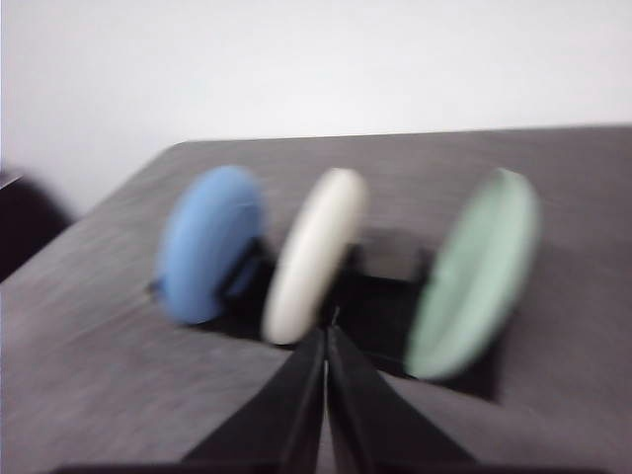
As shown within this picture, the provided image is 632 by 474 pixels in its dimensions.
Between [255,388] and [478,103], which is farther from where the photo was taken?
[478,103]

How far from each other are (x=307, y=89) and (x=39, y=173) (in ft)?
3.820

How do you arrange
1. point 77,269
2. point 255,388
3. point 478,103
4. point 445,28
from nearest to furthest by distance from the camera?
point 255,388
point 445,28
point 478,103
point 77,269

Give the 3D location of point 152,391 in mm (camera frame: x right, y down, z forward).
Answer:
(-200, 181, 522)

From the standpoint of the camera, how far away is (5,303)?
0.768 m

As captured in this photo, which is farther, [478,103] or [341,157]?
[341,157]

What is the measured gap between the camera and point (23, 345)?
665 millimetres

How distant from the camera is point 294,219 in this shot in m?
0.711

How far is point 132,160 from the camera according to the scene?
1241 millimetres

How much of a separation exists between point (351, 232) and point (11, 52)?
1.170 metres

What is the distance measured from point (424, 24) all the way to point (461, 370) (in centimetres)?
52.6

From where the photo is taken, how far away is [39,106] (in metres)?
1.248

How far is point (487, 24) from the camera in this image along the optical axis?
0.645 m

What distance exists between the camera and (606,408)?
368 mm

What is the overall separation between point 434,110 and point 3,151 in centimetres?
150.4

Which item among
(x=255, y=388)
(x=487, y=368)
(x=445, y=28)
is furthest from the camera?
(x=445, y=28)

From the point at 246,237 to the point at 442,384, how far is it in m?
0.283

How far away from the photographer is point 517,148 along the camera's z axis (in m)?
0.680

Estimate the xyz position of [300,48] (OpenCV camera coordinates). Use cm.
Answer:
(-4.2, -33.2, 79.7)

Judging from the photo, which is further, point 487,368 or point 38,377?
point 38,377

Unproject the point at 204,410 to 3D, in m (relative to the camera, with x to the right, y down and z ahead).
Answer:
(-0.128, 0.187, 0.481)

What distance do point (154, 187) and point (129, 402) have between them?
548 mm

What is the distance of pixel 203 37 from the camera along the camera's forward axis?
2.825 feet
